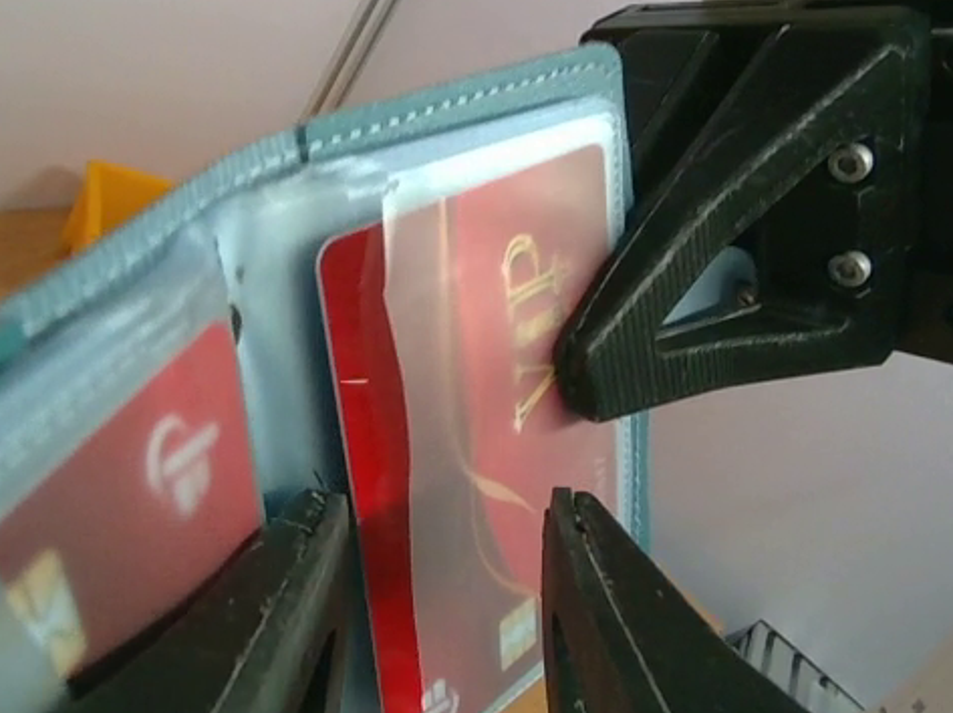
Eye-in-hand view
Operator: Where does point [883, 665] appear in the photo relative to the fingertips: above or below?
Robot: below
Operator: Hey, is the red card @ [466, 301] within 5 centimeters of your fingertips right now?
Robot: yes
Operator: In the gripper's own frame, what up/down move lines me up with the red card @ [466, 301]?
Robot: up: 2.3 centimeters
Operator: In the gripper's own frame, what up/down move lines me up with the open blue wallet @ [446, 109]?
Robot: up: 4.7 centimeters
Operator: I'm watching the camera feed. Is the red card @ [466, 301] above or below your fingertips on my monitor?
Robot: above
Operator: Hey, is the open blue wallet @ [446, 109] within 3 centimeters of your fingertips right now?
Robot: no
